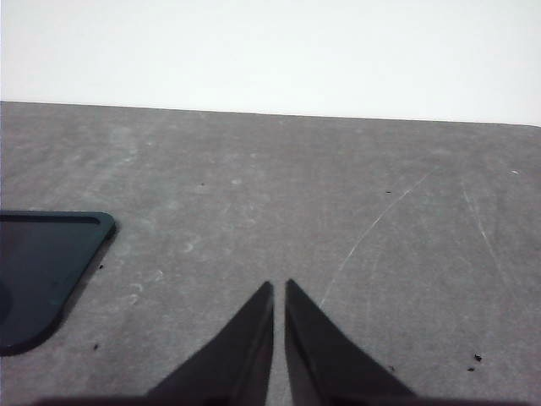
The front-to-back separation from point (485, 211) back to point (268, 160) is 3.8 inches.
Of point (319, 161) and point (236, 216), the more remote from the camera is point (319, 161).
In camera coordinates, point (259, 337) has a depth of 3.4 inches.
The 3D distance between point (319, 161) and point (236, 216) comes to 7.3 inches.
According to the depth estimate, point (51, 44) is 26.0 inches from the camera.
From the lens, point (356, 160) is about 21.5 inches away.
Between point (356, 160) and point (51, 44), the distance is 21.9 inches.
